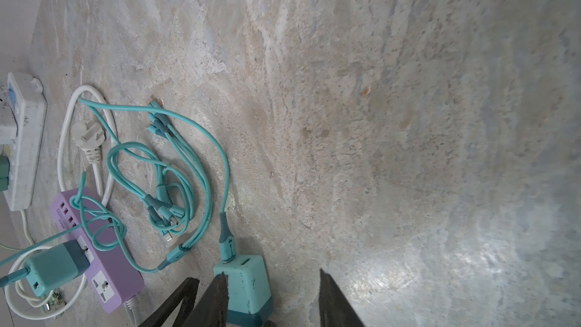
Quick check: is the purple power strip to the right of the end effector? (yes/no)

No

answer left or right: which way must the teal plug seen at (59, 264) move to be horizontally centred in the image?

Right

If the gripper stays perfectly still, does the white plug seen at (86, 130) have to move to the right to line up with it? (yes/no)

Yes

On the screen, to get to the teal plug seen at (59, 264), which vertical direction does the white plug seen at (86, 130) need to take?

Down

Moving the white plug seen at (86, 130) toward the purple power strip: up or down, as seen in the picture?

Down

